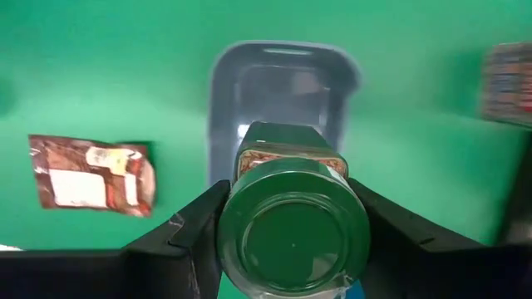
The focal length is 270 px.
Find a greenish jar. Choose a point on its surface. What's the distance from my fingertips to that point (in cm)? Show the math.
Where the fingertips would meet: pixel (290, 194), depth: about 10.9 cm
Greenish jar: pixel (294, 224), depth: about 7.2 cm
Forward = object depth - fingertip depth = 7.2 - 10.9 = -3.7 cm
Right of the fingertips: about -0.2 cm
Down from the fingertips: about 0.2 cm
Total distance = sqrt(forward^2 + right^2 + down^2) = sqrt((-3.7)^2 + (-0.2)^2 + 0.2^2) = 3.7 cm
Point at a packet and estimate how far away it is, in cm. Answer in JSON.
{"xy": [95, 174], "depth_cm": 26.3}
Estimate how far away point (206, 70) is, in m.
0.245
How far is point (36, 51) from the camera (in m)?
0.249
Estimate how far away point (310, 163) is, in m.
0.079
